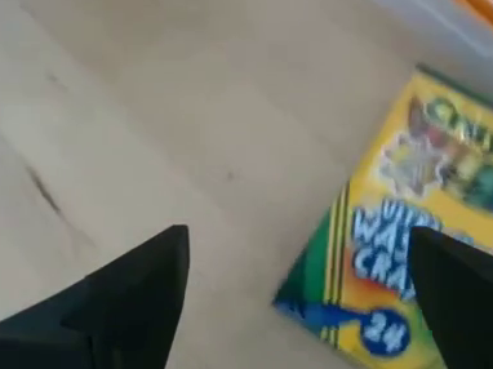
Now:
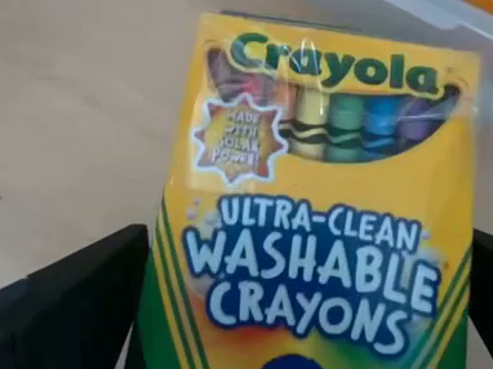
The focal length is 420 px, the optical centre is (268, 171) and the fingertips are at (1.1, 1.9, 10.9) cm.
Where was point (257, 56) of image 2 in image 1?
[443, 116]
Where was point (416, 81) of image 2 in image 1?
out of view
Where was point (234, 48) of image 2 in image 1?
[429, 105]
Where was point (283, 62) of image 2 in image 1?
[460, 128]
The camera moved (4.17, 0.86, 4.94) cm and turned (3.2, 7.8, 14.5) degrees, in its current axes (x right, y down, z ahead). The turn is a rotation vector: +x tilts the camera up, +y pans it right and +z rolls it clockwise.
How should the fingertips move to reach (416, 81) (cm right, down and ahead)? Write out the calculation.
Same point in image 1: out of view, so can't triangulate
Depth: about 9.9 cm
Right of the camera = (x - centre x) * depth / focal length = (416 - 268) * 9.9 / 420 = 3.5 cm
Down from the camera = (y - centre y) * depth / focal length = (81 - 171) * 9.9 / 420 = -2.1 cm
Offset = (right, down, depth) - fingertips = (3.5, -2.1, 9.9) - (1.1, 1.9, 10.9) = (2.4, -4.0, -1.0) cm
Would closing now pinch that exact spot? no
